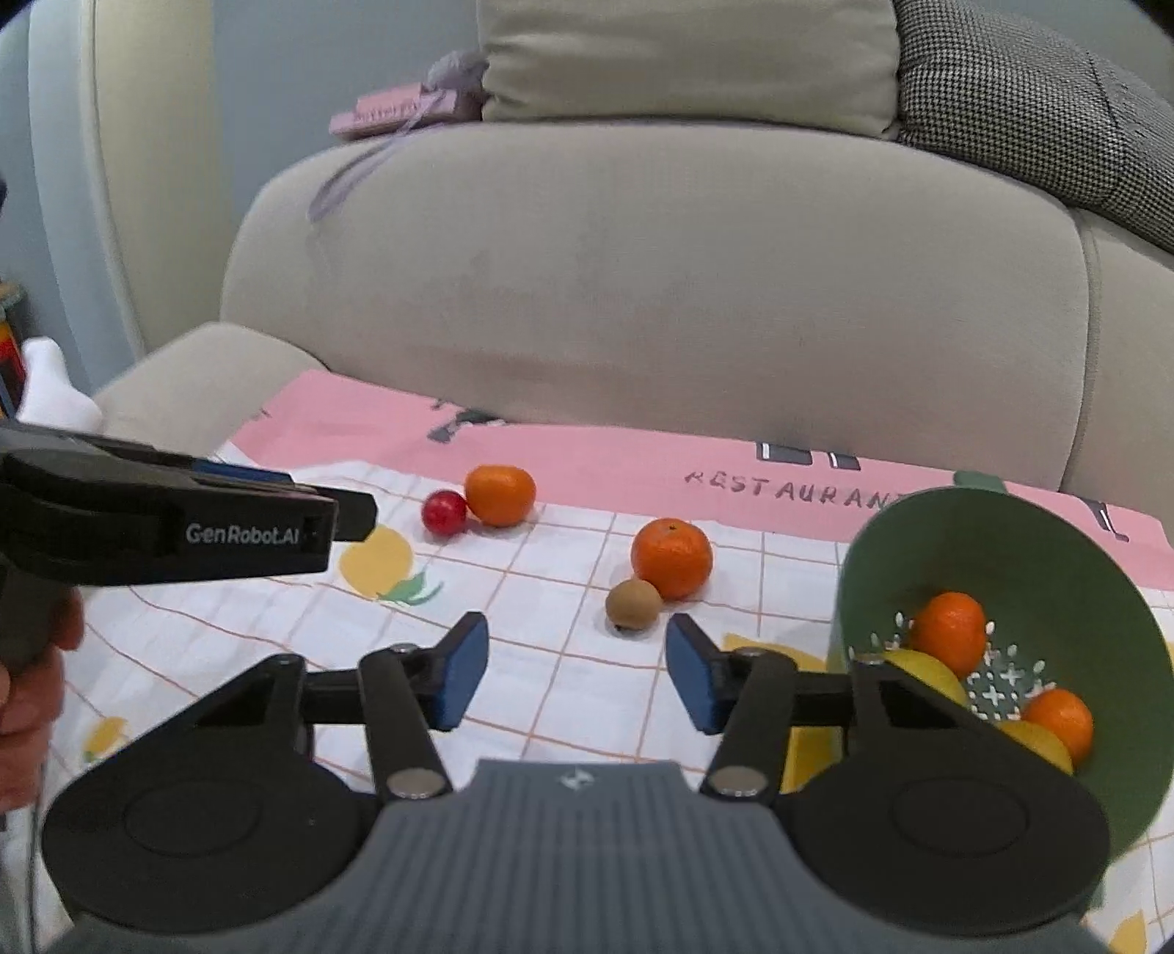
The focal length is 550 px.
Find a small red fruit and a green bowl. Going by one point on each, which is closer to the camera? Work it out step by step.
Small red fruit: pixel (446, 511), depth ≈ 33.6 cm
Green bowl: pixel (1012, 571), depth ≈ 22.9 cm
Compare the depths: 22.9 < 33.6
Closer: green bowl
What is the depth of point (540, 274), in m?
0.448
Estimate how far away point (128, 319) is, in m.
1.395
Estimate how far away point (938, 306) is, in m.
0.356
